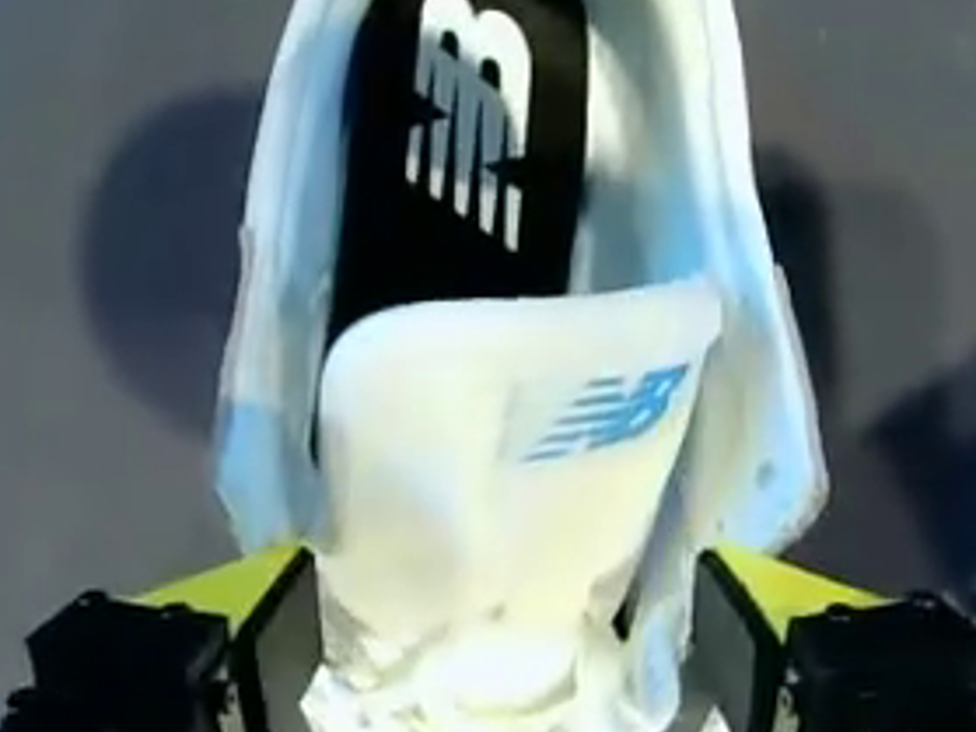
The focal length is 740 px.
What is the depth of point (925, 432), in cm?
22.4
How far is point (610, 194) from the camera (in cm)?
16.3
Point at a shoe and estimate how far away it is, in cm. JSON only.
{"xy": [512, 358], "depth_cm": 10.2}
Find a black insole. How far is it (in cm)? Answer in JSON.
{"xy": [467, 75], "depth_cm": 15.9}
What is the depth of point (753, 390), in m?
0.115
